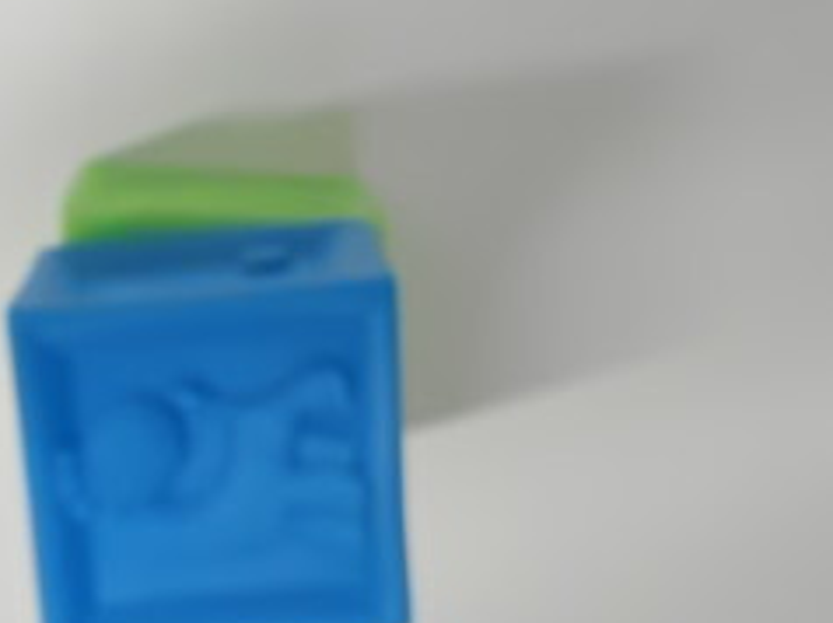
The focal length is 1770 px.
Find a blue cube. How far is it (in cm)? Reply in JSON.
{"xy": [208, 372], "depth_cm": 24.7}
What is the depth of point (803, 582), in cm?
36.2
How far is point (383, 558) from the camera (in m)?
0.251
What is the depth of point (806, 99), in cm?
33.4
